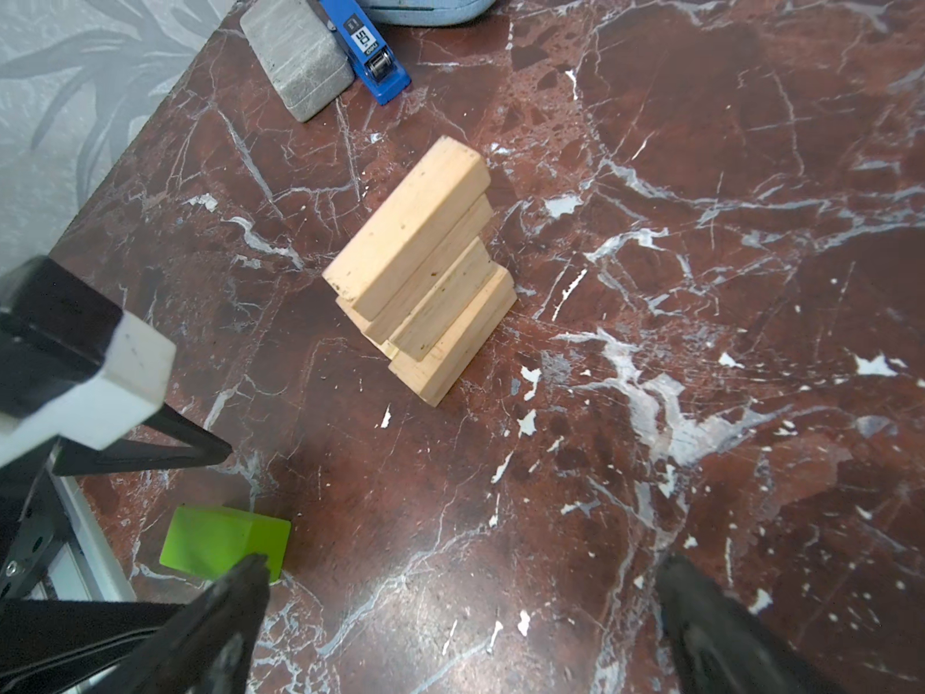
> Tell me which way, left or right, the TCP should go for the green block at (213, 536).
left
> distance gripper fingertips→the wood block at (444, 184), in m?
approximately 0.127 m
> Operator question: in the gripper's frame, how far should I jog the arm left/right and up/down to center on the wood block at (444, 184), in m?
0.003 m left; 0.072 m up
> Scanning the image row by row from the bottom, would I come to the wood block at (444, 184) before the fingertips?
no
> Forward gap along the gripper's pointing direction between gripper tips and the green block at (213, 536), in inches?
approximately 3.3 in
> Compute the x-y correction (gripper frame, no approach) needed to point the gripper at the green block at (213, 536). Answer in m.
0.129 m left; 0.090 m down
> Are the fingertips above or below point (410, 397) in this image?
below
